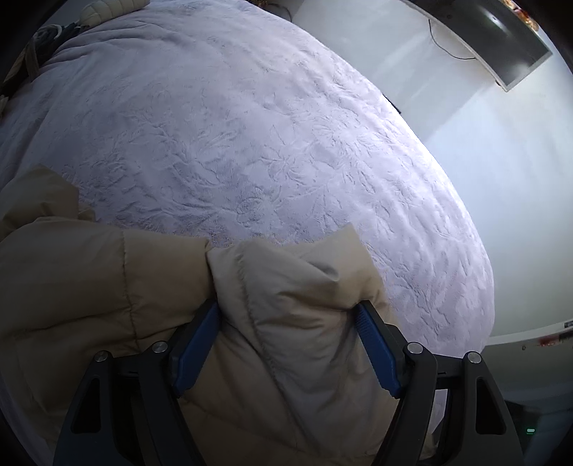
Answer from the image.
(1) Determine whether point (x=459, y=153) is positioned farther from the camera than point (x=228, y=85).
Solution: Yes
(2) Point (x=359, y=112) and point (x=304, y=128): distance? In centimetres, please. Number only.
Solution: 15.2
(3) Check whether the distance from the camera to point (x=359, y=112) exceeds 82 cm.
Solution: No
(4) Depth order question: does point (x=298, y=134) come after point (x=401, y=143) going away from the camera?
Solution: No
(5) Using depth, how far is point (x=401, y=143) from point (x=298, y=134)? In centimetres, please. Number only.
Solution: 23.8
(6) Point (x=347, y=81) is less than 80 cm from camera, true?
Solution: Yes
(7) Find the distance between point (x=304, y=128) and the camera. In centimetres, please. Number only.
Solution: 28.4
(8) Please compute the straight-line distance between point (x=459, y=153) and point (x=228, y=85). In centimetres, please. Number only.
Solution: 115.2
